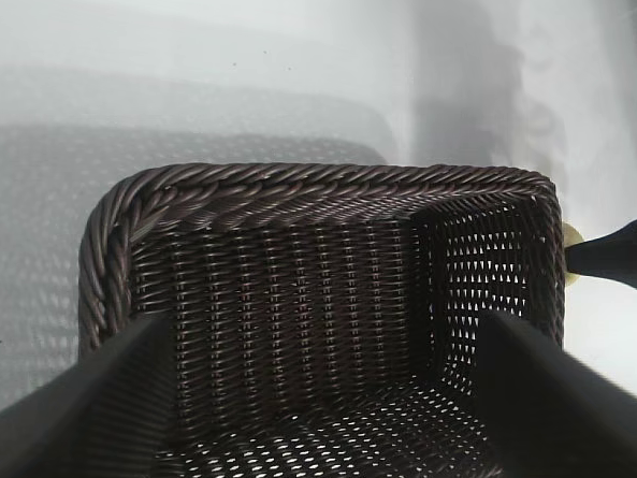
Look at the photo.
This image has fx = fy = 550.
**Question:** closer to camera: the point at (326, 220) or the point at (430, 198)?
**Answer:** point at (430, 198)

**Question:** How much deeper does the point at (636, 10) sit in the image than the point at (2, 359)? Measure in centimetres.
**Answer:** 31.9

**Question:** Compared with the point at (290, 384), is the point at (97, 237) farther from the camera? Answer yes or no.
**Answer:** No

